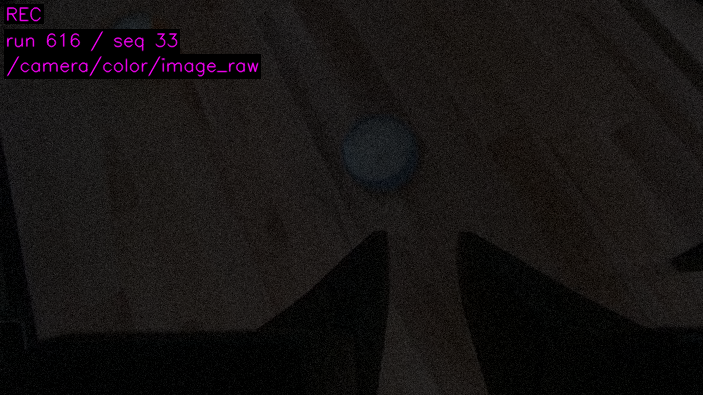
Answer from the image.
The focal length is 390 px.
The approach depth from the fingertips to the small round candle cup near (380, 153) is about 21.4 cm.
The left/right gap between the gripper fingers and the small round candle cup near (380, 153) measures 2.1 cm to the left.
